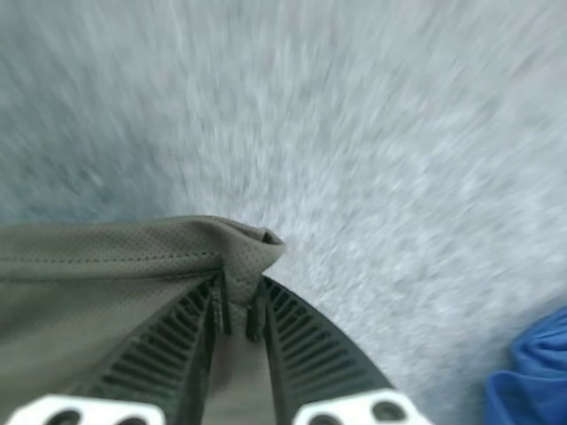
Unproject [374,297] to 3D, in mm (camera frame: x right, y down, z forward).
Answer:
(50, 46, 205)

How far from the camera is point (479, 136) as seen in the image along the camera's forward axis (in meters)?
0.20

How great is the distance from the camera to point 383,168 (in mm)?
200

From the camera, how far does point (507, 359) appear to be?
0.21 m

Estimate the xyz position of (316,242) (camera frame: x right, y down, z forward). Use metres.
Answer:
(0.020, 0.017, 0.202)

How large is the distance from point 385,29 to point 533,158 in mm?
98

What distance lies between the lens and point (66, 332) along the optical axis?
0.16 metres

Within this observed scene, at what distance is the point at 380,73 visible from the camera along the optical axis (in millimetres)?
197

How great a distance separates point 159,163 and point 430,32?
0.479 ft

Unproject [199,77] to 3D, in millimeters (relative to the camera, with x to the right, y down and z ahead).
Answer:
(-37, -62, 194)

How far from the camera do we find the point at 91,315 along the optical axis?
159 mm

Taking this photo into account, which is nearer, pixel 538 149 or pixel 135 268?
pixel 135 268

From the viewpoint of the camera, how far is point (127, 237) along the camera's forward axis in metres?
0.15

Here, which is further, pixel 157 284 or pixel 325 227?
pixel 325 227

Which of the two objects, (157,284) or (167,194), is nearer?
(157,284)

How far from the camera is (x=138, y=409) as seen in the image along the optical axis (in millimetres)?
76

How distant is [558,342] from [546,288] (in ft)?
0.09

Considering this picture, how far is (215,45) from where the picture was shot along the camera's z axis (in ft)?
0.63

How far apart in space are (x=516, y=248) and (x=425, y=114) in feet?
0.27

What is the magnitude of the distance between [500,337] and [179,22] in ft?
0.74

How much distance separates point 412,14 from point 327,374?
0.580ft
